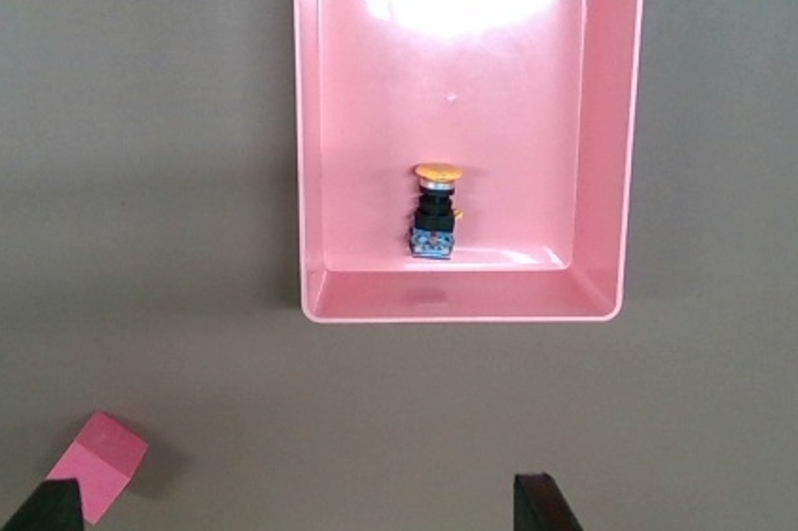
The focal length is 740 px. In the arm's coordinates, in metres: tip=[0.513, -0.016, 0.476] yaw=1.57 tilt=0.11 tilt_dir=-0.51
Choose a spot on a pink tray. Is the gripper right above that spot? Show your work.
Pink tray: at (308, 105)
Where the gripper would land: (358, 171)
Error right in the picture ≈ -0.037 m
Error up in the picture ≈ 0.061 m
Picture right, in the arm's axes = (cos(yaw), sin(yaw)) = (cos(1.57), sin(1.57)) = (0.001, 1.000)
Picture up, in the arm's axes = (-sin(yaw), cos(yaw)) = (-1.000, 0.001)
Move = error right * picture right + error up * picture up = -0.037 * (0.001, 1.000) + 0.061 * (-1.000, 0.001) = (-0.061, -0.037) m
New position = tip + move = (0.513, -0.016) + (-0.061, -0.037) = (0.452, -0.053) m
Length of the move = sqrt((-0.061)^2 + (-0.037)^2) = 0.071 m
Lined up (within 0.02 m)? 0.071 >= 0.02, so no
